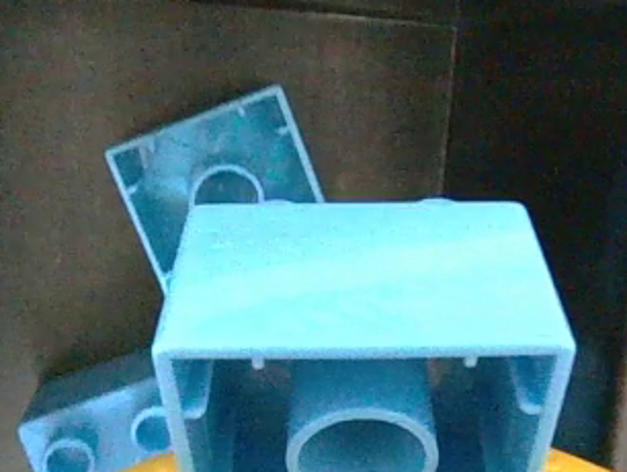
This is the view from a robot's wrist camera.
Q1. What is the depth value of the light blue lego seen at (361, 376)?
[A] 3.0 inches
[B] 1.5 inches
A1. [A]

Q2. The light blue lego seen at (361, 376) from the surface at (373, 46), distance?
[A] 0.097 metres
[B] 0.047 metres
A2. [A]

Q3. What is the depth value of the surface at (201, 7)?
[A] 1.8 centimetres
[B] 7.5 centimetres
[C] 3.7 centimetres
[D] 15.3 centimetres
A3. [D]

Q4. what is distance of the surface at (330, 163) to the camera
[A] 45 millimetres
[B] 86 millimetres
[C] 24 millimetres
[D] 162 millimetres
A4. [D]

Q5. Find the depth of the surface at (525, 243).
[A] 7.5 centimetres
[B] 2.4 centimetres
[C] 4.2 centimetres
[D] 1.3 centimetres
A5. [A]

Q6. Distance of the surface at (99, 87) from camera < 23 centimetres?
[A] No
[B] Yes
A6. [B]

